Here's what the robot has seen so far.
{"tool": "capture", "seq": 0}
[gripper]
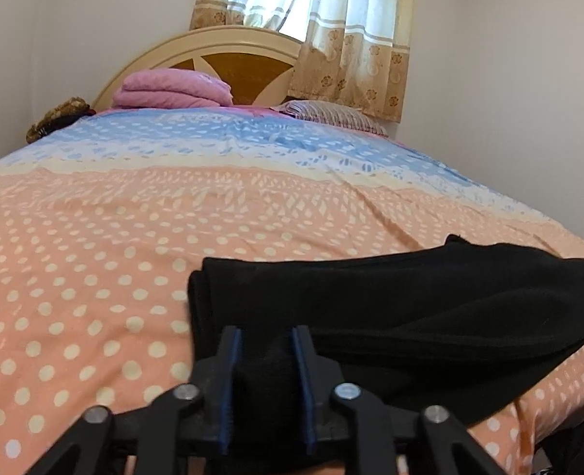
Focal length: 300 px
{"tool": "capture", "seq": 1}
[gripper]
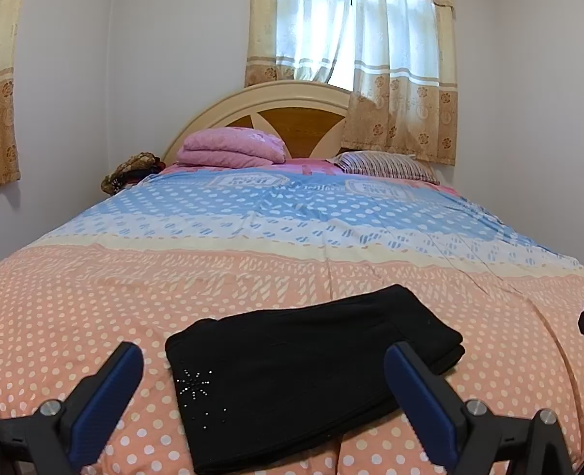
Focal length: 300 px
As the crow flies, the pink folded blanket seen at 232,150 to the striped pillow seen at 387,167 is 88 cm.
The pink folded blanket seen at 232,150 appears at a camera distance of 153 cm.
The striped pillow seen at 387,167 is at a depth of 163 cm.
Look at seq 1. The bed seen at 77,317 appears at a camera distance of 33 cm.
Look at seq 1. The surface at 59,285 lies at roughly 39 cm from the camera.
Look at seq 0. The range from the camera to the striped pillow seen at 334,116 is 160 cm.
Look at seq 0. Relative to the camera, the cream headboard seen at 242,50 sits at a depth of 155 cm.
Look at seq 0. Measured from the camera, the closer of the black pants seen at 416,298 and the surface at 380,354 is the surface at 380,354.
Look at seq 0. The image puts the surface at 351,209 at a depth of 37 cm.
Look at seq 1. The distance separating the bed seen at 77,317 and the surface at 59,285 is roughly 12 cm.
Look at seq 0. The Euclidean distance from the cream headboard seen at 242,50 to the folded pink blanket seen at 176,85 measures 59 cm.
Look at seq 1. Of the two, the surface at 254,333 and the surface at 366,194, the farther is the surface at 366,194.
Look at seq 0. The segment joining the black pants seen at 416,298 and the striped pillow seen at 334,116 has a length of 161 cm.
